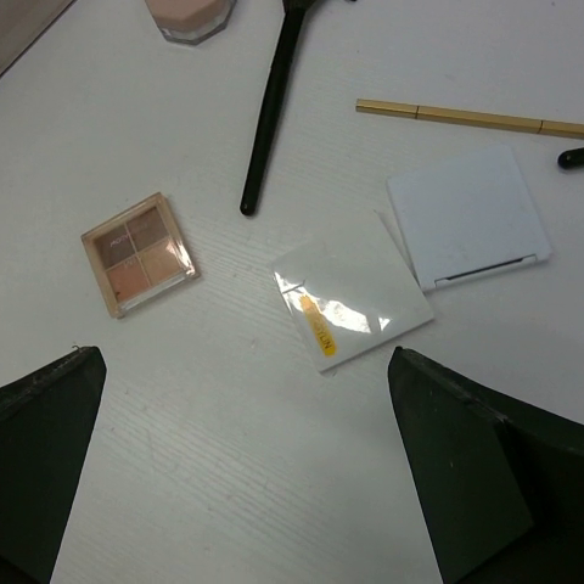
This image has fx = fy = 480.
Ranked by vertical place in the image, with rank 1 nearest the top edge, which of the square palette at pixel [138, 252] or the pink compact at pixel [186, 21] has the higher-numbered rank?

The square palette

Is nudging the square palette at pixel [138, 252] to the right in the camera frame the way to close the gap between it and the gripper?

Yes

